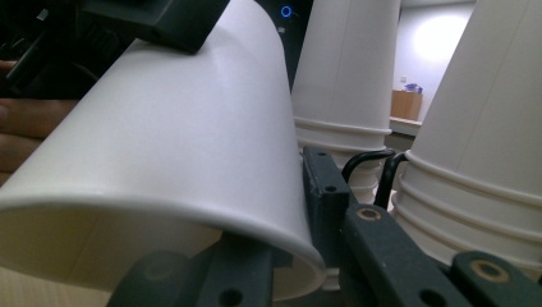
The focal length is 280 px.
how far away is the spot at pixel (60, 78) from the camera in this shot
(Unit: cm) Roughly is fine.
14
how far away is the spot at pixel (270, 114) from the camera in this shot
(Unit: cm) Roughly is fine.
9
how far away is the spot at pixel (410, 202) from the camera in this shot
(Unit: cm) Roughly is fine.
16
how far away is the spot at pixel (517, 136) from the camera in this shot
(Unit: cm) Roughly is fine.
13
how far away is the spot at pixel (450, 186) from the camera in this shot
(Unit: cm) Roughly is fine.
14
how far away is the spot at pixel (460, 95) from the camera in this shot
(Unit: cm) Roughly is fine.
15
